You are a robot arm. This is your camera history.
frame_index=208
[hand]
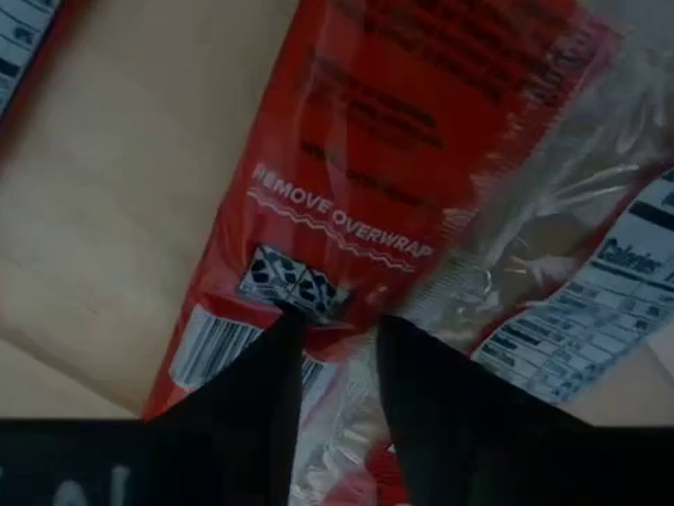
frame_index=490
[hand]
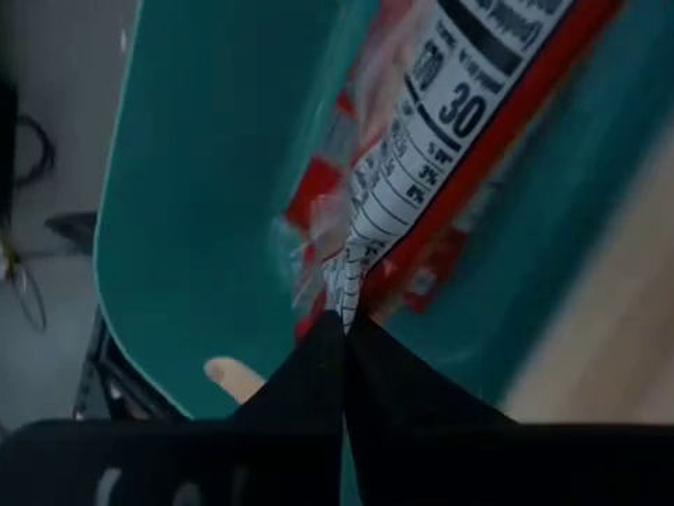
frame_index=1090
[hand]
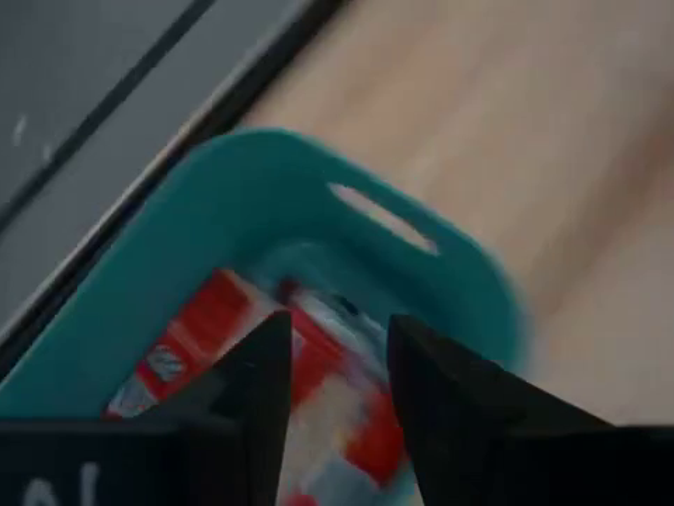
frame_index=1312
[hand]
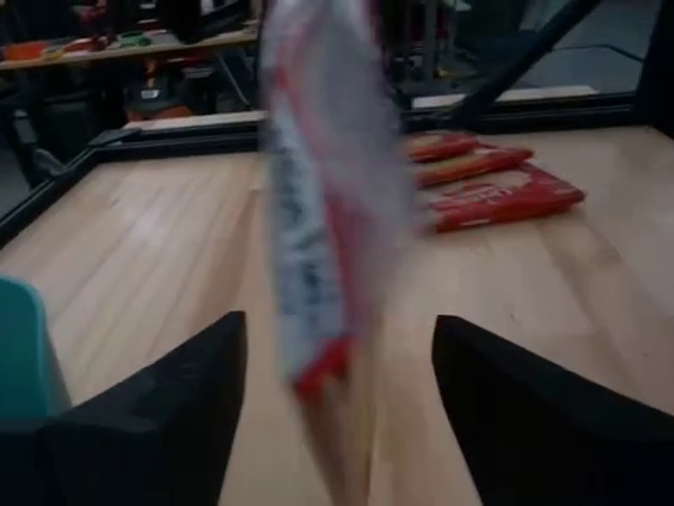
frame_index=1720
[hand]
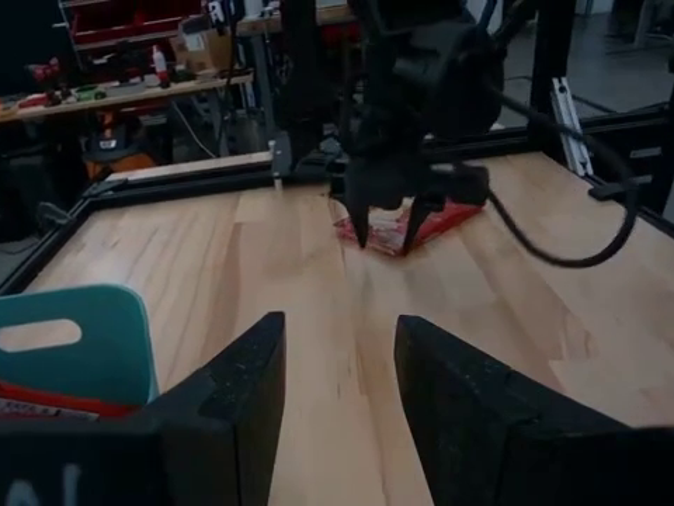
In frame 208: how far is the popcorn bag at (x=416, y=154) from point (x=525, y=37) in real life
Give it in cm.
2.6 cm
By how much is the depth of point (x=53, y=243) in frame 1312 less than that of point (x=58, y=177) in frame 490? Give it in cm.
134.1 cm
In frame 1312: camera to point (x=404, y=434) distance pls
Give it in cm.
25.8 cm
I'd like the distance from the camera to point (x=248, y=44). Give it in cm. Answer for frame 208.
8.9 cm
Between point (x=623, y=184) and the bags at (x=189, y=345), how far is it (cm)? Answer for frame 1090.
31.0 cm
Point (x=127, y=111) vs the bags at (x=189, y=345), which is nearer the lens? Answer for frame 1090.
the bags at (x=189, y=345)
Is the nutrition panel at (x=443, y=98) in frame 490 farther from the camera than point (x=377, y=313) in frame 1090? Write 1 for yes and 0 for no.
0
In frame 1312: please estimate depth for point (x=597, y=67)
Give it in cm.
329.4 cm
